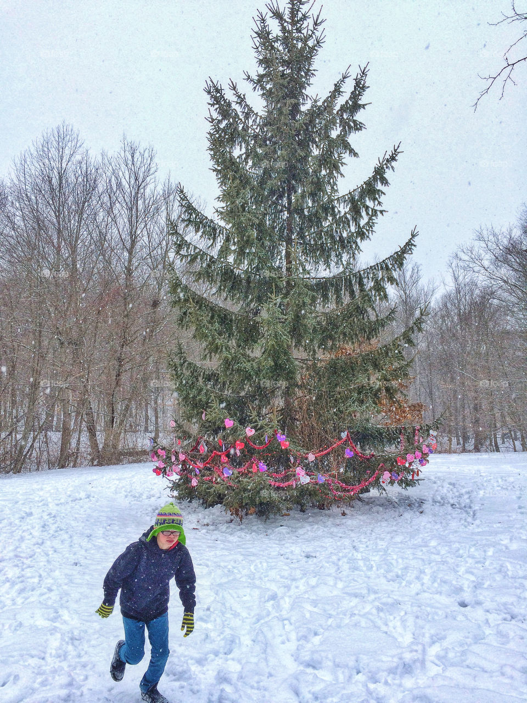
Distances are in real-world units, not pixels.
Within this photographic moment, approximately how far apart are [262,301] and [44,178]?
14006mm

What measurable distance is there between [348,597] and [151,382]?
16319 mm

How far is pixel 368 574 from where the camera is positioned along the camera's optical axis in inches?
196

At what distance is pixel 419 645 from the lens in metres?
3.38

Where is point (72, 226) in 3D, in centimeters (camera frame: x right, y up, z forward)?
(-806, 529, 1698)

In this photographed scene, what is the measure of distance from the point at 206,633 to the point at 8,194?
1795 cm

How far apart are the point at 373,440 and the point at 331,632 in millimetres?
4432

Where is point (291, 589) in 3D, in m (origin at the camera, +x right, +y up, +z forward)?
(0.33, -2.80, 4.75)

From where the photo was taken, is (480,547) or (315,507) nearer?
(480,547)

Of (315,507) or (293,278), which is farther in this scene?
(315,507)

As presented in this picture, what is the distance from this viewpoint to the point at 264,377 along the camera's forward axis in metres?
7.14

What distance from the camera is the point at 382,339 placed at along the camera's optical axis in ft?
79.5

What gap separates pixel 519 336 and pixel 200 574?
1707 centimetres

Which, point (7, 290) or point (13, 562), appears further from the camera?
point (7, 290)

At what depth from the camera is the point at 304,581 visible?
4922 millimetres

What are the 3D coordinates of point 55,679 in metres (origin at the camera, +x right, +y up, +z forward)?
(-1.56, -2.46, 3.02)

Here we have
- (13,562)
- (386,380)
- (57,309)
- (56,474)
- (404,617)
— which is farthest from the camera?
(57,309)

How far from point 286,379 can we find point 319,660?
14.7ft

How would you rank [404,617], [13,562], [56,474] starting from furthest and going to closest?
1. [56,474]
2. [13,562]
3. [404,617]

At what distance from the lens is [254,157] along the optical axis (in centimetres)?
838

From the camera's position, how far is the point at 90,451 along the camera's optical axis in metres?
17.6

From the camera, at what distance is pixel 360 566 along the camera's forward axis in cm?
525

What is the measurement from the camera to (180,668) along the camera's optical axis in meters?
3.25
